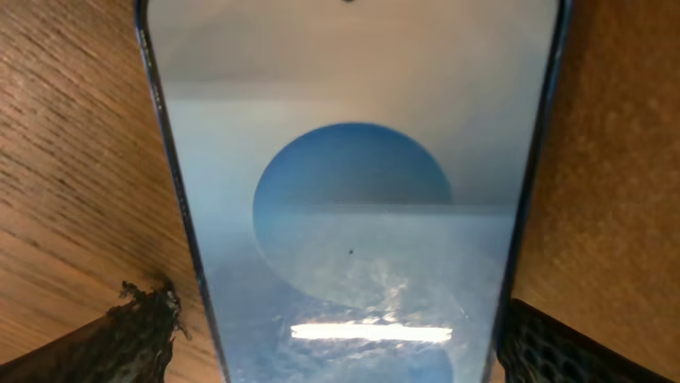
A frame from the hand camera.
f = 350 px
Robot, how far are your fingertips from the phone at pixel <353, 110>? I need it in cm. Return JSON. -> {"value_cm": 5.6}
